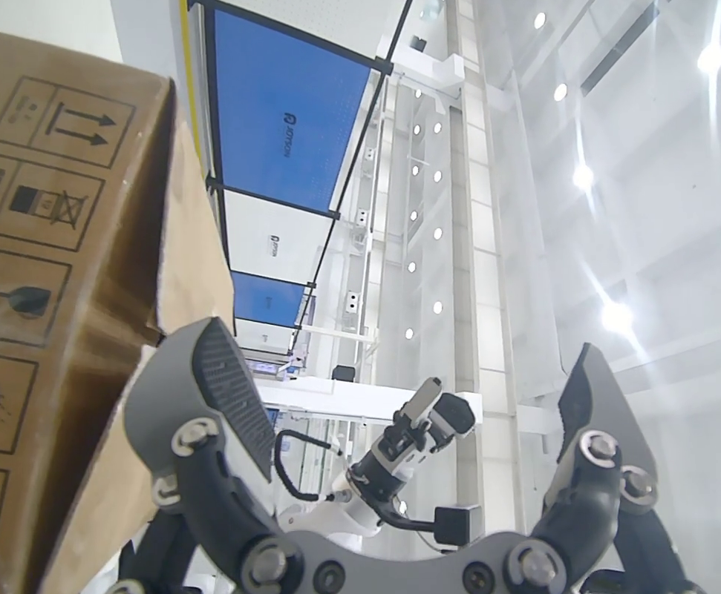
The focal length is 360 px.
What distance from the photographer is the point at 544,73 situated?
550.4 centimetres

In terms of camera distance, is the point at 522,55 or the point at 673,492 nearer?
the point at 673,492

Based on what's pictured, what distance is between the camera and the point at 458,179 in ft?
22.15

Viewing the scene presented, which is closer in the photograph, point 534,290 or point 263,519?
point 263,519

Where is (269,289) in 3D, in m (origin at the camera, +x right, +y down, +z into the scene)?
(-1.071, -0.084, 4.383)

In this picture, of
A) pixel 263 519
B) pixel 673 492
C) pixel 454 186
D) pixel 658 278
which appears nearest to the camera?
pixel 263 519

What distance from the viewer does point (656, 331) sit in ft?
11.41

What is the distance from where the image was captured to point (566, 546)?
0.06 metres

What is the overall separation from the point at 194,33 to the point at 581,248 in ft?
15.30

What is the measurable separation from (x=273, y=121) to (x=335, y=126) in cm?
43.6

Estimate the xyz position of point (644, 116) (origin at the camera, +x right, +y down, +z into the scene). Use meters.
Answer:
(3.343, -2.182, 3.879)

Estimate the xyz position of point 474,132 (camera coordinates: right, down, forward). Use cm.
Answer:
(205.6, -299.7, 646.8)

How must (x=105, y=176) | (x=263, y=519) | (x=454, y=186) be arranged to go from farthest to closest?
(x=454, y=186) → (x=105, y=176) → (x=263, y=519)

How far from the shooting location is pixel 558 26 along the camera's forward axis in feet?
16.97

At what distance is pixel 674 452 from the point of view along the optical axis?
3049 millimetres

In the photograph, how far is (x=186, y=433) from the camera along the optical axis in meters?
0.08

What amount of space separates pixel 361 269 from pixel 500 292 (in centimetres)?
307.4

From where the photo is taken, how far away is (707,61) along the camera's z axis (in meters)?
3.20

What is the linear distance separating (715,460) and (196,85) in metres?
5.25

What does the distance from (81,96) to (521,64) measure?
7.55 m

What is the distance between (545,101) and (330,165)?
176.15 inches

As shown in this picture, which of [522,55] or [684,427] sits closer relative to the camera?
[684,427]

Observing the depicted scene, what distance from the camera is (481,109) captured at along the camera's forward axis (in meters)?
6.59
